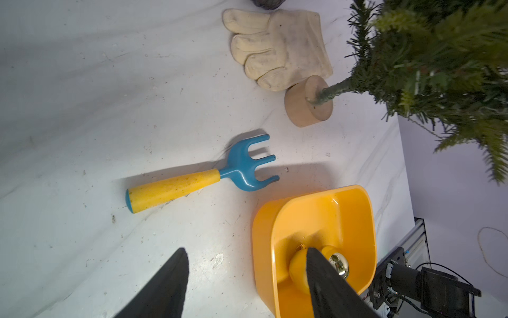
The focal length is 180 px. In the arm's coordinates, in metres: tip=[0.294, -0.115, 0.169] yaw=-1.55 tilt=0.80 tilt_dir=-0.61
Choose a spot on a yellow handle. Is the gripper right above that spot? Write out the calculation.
Yellow handle: pixel (147, 195)
Going straight down, the gripper lands at: (187, 216)
Error right in the image: about -0.046 m
Error up in the image: about 0.026 m
Image right, in the arm's axes = (cos(yaw), sin(yaw)) = (cos(-1.55), sin(-1.55)) = (0.021, -1.000)
Image up, in the arm's axes = (-sin(yaw), cos(yaw)) = (1.000, 0.021)
Move = error right * image right + error up * image up = -0.046 * (0.021, -1.000) + 0.026 * (1.000, 0.021) = (0.025, 0.047) m
Goal = tip + move = (0.294, -0.115) + (0.025, 0.047) = (0.319, -0.068) m
Distance to move = sqrt(0.025^2 + 0.047^2) = 0.053 m
Lined up (within 0.02 m)? 0.053 >= 0.02, so no
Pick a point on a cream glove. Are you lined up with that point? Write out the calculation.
Cream glove: pixel (277, 44)
Going straight down, the gripper lands at: (187, 216)
Error right in the image: about 0.141 m
Error up in the image: about 0.270 m
Image right, in the arm's axes = (cos(yaw), sin(yaw)) = (cos(-1.55), sin(-1.55)) = (0.021, -1.000)
Image up, in the arm's axes = (-sin(yaw), cos(yaw)) = (1.000, 0.021)
Move = error right * image right + error up * image up = 0.141 * (0.021, -1.000) + 0.270 * (1.000, 0.021) = (0.273, -0.135) m
Goal = tip + move = (0.294, -0.115) + (0.273, -0.135) = (0.567, -0.250) m
Distance to move = sqrt(0.273^2 + (-0.135)^2) = 0.305 m
Lined up (within 0.02 m)? 0.305 >= 0.02, so no
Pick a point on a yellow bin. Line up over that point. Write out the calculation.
Yellow bin: pixel (327, 217)
Going straight down, the gripper lands at: (187, 216)
Error right in the image: about 0.279 m
Error up in the image: about -0.027 m
Image right, in the arm's axes = (cos(yaw), sin(yaw)) = (cos(-1.55), sin(-1.55)) = (0.021, -1.000)
Image up, in the arm's axes = (-sin(yaw), cos(yaw)) = (1.000, 0.021)
Move = error right * image right + error up * image up = 0.279 * (0.021, -1.000) + (-0.027) * (1.000, 0.021) = (-0.021, -0.280) m
Goal = tip + move = (0.294, -0.115) + (-0.021, -0.280) = (0.273, -0.395) m
Distance to move = sqrt((-0.021)^2 + (-0.280)^2) = 0.281 m
Lined up to begin with (within 0.02 m)? 0.281 >= 0.02, so no
